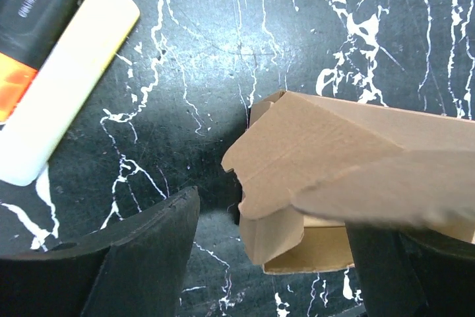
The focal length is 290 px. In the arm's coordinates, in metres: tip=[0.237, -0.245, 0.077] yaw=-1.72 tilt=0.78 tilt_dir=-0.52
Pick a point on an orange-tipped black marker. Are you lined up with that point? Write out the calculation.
Orange-tipped black marker: pixel (33, 19)
Going straight down, the gripper lands at: (243, 173)
Error right in the image ≈ -0.109 m
Error up in the image ≈ 0.087 m
Image right, in the arm's axes = (cos(yaw), sin(yaw)) = (cos(-1.72), sin(-1.72)) = (-0.149, -0.989)
Image up, in the arm's axes = (-sin(yaw), cos(yaw)) = (0.989, -0.149)
Move = error right * image right + error up * image up = -0.109 * (-0.149, -0.989) + 0.087 * (0.989, -0.149) = (0.102, 0.095) m
Goal = tip + move = (0.237, -0.245) + (0.102, 0.095) = (0.339, -0.150) m
Distance to move = sqrt(0.102^2 + 0.095^2) = 0.139 m
Lined up (within 0.02 m)? 0.139 >= 0.02, so no
